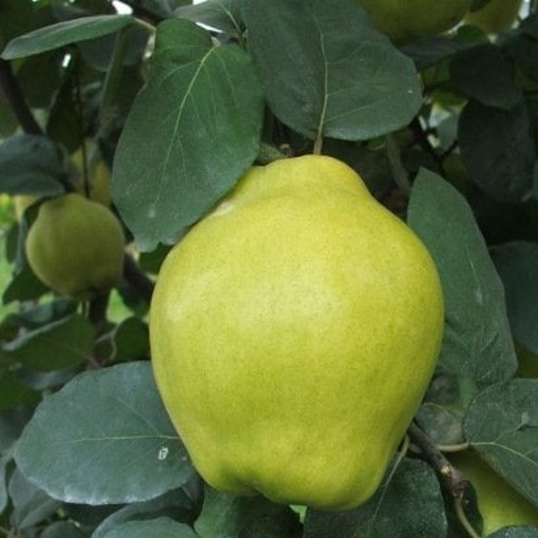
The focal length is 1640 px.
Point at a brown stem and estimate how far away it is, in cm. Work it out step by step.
Location: (439, 462)
Endpoints: (410, 424), (464, 494)
Size in the image = sqrt((464 - 410)**2 + (494 - 424)**2) = 88 px
True size ~ 2.7 cm
Distance from the camera = focal length * true size / size in the image = 1640 * 2.7 / 88 = 50.3 cm
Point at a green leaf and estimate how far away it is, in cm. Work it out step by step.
Location: (185, 132)
Endpoints: (145, 248), (216, 46)
Size in the image = sqrt((216 - 145)**2 + (248 - 46)**2) = 214 px
True size ~ 6.6 cm
Distance from the camera = focal length * true size / size in the image = 1640 * 6.6 / 214 = 50.6 cm
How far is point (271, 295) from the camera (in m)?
0.444
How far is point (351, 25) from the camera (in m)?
0.527
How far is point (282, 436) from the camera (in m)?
0.452
